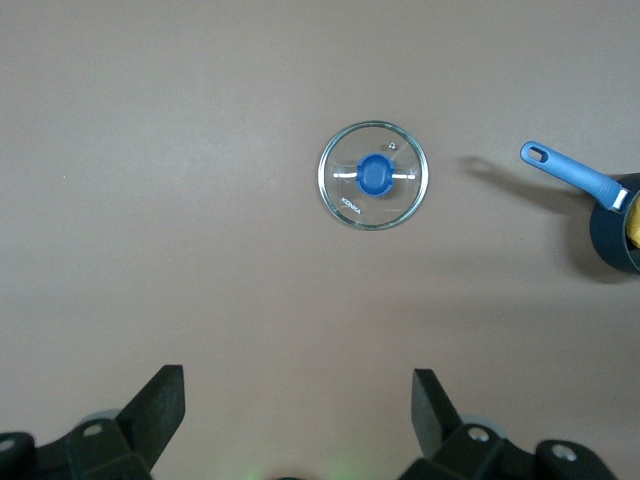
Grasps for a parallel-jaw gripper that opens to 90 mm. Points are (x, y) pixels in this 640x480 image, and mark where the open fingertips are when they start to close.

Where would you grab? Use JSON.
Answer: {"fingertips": [[359, 153], [387, 198]]}

